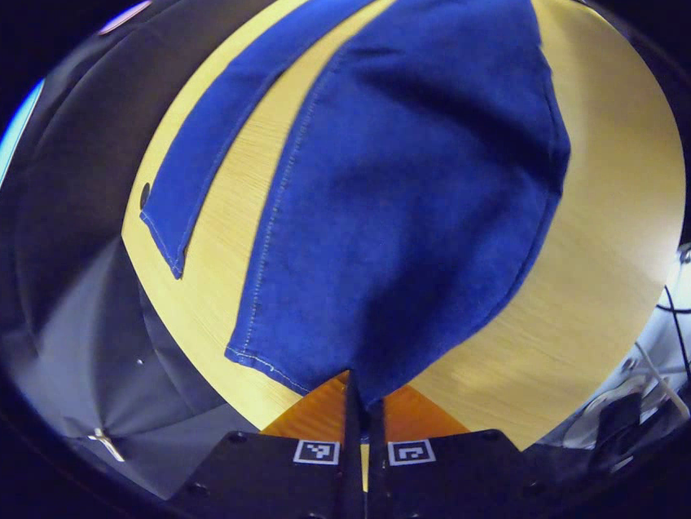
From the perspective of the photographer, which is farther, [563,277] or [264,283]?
[264,283]

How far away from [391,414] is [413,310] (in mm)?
53

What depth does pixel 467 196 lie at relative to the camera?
10.0cm

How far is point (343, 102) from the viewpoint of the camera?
0.425ft

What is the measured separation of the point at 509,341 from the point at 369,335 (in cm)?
7.0

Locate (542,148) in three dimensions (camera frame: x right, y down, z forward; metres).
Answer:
(0.085, -0.056, 0.080)

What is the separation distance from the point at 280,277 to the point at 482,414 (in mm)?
149

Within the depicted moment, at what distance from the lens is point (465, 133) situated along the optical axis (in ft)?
0.324

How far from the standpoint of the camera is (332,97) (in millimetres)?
132

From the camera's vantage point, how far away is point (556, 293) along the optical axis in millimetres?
91

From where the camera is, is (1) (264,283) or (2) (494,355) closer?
(2) (494,355)

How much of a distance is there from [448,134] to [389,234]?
6.3 cm

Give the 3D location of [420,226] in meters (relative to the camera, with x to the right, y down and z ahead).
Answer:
(0.033, -0.016, 0.110)

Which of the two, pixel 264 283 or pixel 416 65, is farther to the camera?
pixel 264 283

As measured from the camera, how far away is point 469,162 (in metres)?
0.099

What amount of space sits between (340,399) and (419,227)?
0.299 feet

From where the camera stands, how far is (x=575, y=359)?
8.3 centimetres

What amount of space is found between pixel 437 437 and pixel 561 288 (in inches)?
3.64

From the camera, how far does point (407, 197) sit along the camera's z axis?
113mm

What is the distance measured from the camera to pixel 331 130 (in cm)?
13.3

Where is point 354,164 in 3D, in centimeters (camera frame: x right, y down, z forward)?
(0.4, -5.5, 12.6)
